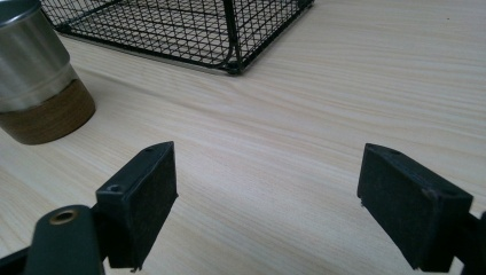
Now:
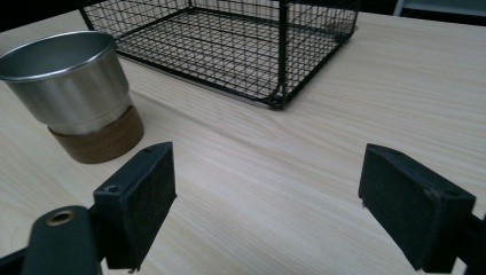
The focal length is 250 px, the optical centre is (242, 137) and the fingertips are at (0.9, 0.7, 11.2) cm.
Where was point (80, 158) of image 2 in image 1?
[23, 139]
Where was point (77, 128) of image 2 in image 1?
[11, 103]
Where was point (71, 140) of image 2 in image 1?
[7, 118]
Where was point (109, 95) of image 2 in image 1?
[42, 64]
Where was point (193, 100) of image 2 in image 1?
[149, 74]
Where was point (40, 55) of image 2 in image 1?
out of view
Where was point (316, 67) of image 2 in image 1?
[276, 31]
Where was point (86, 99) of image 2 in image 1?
[14, 67]
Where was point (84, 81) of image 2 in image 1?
[7, 47]
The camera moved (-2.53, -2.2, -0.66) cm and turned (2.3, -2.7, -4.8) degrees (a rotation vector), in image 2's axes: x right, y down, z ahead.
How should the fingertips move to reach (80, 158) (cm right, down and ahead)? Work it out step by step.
Same point in image 1: (23, 139)
Lens distortion: small
With the camera's turn undone = (23, 139) rotated by (-2.3, 2.7, 4.8) degrees = (43, 132)
Shift in x = 43 − 80 = -37 px
Pixels from centre = 43 − 242 = -199 px
Depth = (focal length × move right − pixels from centre × move ahead) ÷ shift = (250 × (-2.53) − (-199) × (-0.66)) ÷ (-37) = (-632.5 − 131.34) ÷ (-37) = -763.84 ÷ (-37) = 20.6 cm
Right of the camera ≈ -13.5 cm
Down from the camera ≈ 1.8 cm
Offset = (right, down, depth) − fingertips = (-13.5, 1.8, 20.6) − (0.9, 0.7, 11.2) = (-14.4, 1.1, 9.4) cm
Is that point where the fingertips would close? no
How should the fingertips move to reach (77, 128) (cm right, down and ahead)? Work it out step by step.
Same point in image 1: (11, 103)
Lens distortion: small
With the camera's turn undone = (11, 103) rotated by (-2.3, 2.7, 4.8) degrees = (36, 97)
Shift in x = 36 − 77 = -41 px
Pixels from centre = 36 − 242 = -206 px
Depth = (focal length × move right − pixels from centre × move ahead) ÷ shift = (250 × (-2.53) − (-206) × (-0.66)) ÷ (-41) = (-632.5 − 135.96) ÷ (-41) = -768.46 ÷ (-41) = 18.7 cm
Right of the camera ≈ -12.5 cm
Down from the camera ≈ -0.6 cm
Offset = (right, down, depth) − fingertips = (-12.5, -0.6, 18.7) − (0.9, 0.7, 11.2) = (-13.4, -1.3, 7.5) cm
Is that point where the fingertips would close? no
